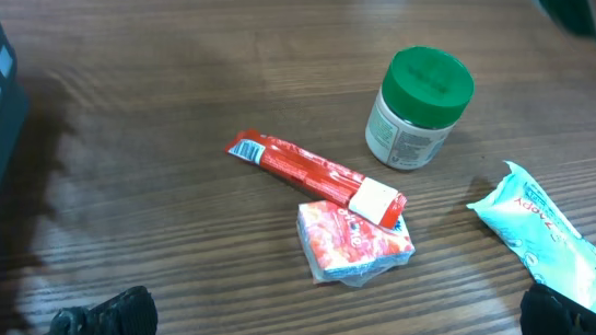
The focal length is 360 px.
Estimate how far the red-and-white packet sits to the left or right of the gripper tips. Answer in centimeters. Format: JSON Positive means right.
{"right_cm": 0.2}
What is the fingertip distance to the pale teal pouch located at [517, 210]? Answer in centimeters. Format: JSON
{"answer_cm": 22.1}
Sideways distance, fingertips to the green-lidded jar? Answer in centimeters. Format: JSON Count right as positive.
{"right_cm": 6.0}
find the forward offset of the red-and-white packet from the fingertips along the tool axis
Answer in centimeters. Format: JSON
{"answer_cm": 15.7}
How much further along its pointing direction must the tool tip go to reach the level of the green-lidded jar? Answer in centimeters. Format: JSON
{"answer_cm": 18.1}
